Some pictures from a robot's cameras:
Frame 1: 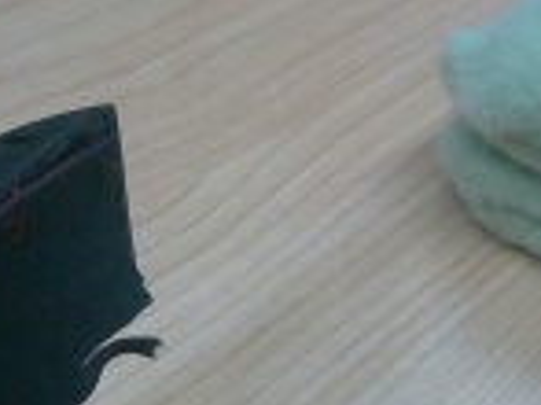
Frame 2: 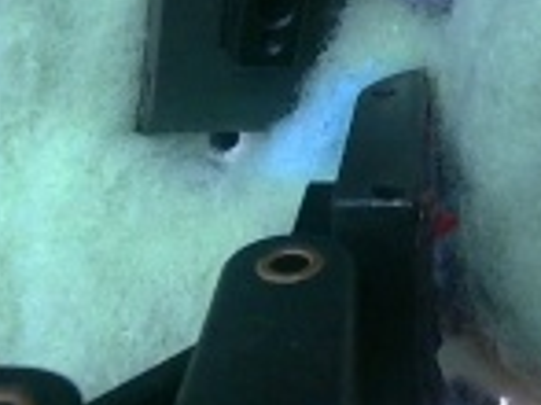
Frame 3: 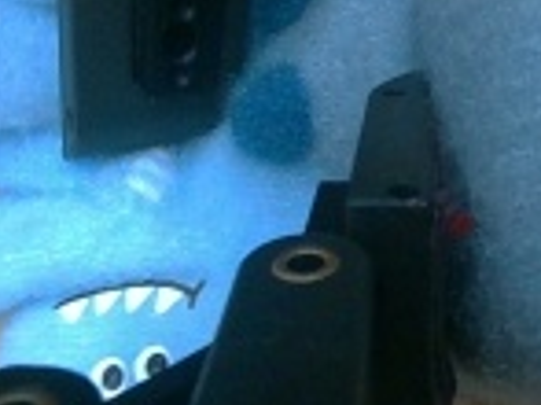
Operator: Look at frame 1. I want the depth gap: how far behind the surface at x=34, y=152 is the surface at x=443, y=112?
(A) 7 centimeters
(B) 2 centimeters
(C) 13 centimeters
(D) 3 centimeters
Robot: C
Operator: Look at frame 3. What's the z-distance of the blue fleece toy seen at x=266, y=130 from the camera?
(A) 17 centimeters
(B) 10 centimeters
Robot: B
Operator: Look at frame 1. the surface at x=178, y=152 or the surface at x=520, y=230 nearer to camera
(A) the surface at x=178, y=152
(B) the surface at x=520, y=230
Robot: B
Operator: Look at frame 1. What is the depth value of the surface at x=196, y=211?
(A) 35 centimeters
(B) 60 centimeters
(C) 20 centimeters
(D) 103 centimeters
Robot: C
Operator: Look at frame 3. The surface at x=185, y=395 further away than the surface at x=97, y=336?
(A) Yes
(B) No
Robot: B
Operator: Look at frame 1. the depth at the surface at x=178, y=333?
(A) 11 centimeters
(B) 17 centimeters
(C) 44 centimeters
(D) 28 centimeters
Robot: B
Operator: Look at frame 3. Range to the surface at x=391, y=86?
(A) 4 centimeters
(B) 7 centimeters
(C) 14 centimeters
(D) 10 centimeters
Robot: D
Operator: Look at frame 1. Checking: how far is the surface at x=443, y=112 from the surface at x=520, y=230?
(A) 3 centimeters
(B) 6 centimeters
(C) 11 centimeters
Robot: B
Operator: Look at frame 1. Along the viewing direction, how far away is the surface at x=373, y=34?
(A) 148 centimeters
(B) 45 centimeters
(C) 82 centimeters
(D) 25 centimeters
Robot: D
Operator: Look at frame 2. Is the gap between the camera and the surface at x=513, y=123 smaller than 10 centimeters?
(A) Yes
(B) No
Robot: A
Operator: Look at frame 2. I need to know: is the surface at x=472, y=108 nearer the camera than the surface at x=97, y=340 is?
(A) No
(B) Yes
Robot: B
